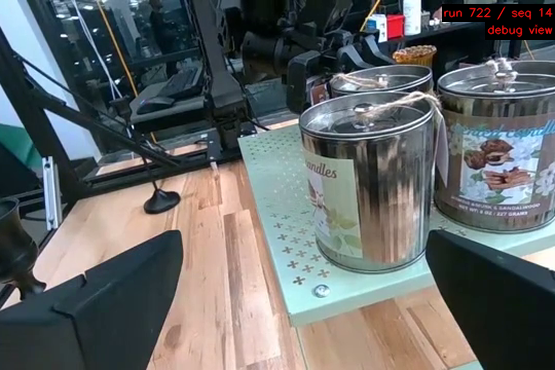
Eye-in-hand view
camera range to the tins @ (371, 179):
7 inches
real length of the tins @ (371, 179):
4 inches
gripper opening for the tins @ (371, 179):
3 inches
